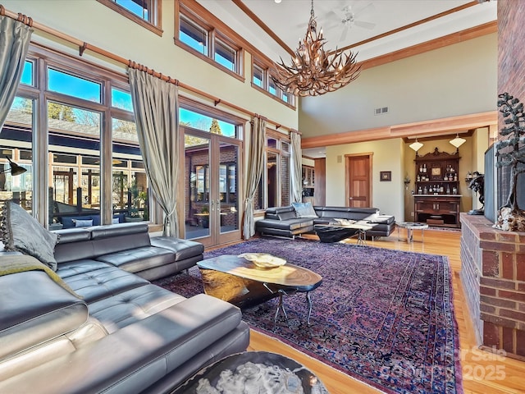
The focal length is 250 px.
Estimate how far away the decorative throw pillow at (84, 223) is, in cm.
351.2
